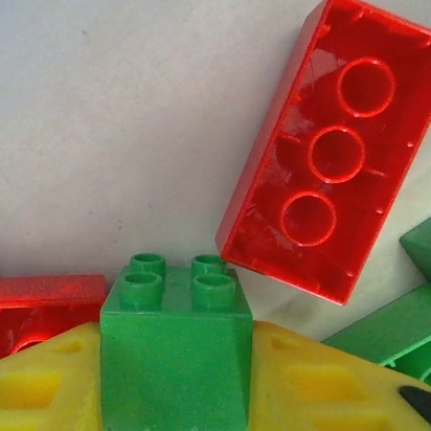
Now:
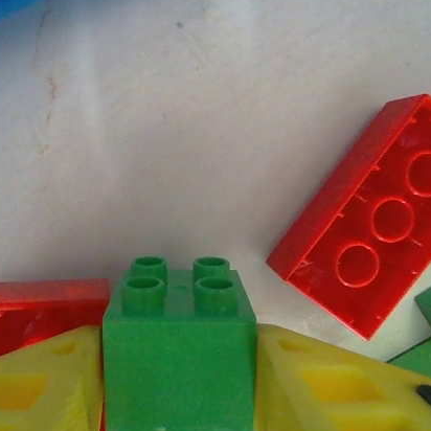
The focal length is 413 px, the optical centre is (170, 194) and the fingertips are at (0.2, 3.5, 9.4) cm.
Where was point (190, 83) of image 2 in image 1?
out of view
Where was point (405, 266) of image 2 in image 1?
[371, 205]
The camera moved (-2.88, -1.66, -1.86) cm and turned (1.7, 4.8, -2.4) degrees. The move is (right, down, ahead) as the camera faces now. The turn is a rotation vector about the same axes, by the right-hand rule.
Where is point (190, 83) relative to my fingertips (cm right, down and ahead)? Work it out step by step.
Match in image 1: out of view, so can't triangulate
Depth ≈ 12.8 cm
Right of the camera = (x - centre x) * depth / focal length = (190 - 170) * 12.8 / 413 = 0.6 cm
Down from the camera = (y - centre y) * depth / focal length = (83 - 194) * 12.8 / 413 = -3.4 cm
From the fingertips = (right, down, depth) - fingertips = (0.6, -3.4, 12.8) - (0.2, 3.5, 9.4) = (0.4, -6.9, 3.4) cm
Would closing now pinch that exact spot? no
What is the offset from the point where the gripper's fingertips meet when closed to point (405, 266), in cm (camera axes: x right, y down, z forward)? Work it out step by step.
Match in image 1: (371, 205)
Lens distortion: small
With the camera's turn undone = (371, 205) rotated by (-1.7, -4.8, 2.4) degrees = (329, 224)
Shift in x = 329 - 405 = -76 px
Pixels from centre = 329 - 170 = 159 px
Depth = (focal length * move right - pixels from centre * move ahead) / shift = (413 * (-2.88) - 159 * (-1.86)) / (-76) = (-1189.44 - (-295.74)) / (-76) = -893.7 / (-76) = 11.8 cm
Right of the camera = (x - centre x) * depth / focal length = (405 - 170) * 11.8 / 413 = 6.7 cm
Down from the camera = (y - centre y) * depth / focal length = (266 - 194) * 11.8 / 413 = 2.1 cm
From the fingertips = (right, down, depth) - fingertips = (6.7, 2.1, 11.8) - (0.2, 3.5, 9.4) = (6.5, -1.4, 2.4) cm
Would closing now pinch that exact spot? no
